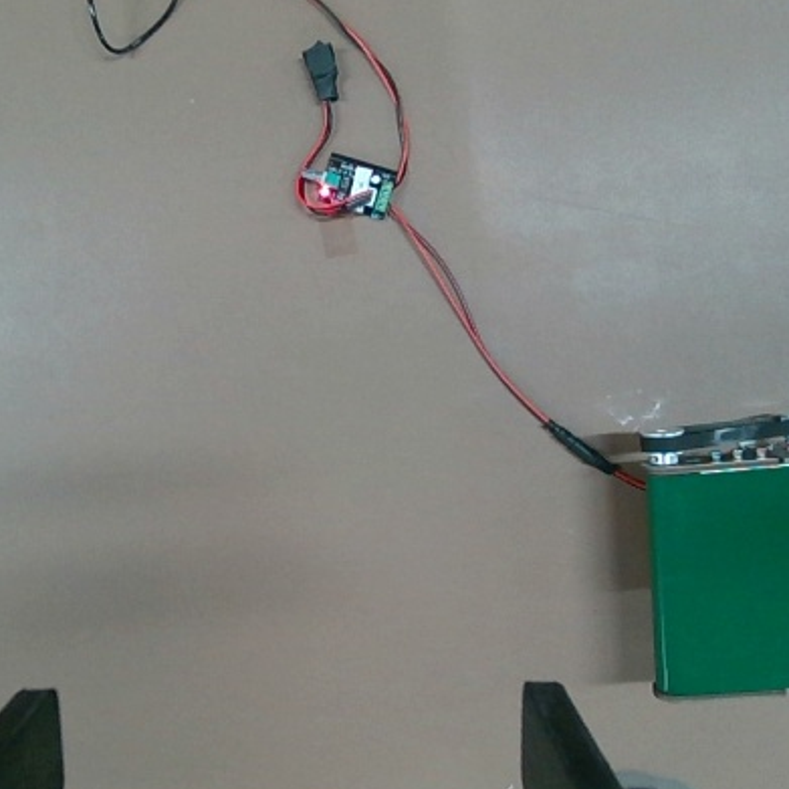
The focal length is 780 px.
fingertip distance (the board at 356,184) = 44.3 centimeters
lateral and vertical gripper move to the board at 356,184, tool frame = right by 1.7 centimeters, then up by 18.5 centimeters
